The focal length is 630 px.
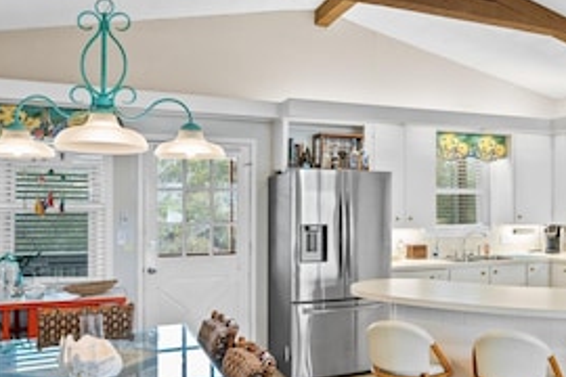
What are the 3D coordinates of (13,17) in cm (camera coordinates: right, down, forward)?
(-186, -120, 488)

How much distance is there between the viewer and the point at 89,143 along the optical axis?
8.74 feet

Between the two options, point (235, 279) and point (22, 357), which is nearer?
point (22, 357)

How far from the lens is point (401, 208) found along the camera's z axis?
5.85m

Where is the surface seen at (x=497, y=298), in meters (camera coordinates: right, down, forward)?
(1.22, 0.63, 3.42)

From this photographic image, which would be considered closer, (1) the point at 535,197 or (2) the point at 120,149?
(2) the point at 120,149

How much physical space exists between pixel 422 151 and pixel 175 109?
2.28 metres

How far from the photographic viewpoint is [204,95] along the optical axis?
5.66 meters

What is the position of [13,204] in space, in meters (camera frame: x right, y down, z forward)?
(-2.02, 0.13, 5.23)

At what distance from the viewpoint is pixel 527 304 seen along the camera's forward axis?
321 centimetres

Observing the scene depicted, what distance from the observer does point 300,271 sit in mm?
5207

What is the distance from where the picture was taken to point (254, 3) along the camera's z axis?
5.40 metres

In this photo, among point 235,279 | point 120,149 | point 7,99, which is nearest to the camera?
point 120,149

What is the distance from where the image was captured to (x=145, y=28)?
5590mm

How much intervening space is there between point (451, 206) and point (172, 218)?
8.77 ft

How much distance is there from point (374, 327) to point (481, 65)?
4013 millimetres

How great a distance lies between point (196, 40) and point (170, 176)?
1203 millimetres

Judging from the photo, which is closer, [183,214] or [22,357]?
[22,357]

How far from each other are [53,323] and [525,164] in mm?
4741

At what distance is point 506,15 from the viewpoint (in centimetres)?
468

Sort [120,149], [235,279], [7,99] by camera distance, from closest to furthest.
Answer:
[120,149] < [7,99] < [235,279]

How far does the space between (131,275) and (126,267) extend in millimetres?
79

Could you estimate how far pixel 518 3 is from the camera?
4.80m
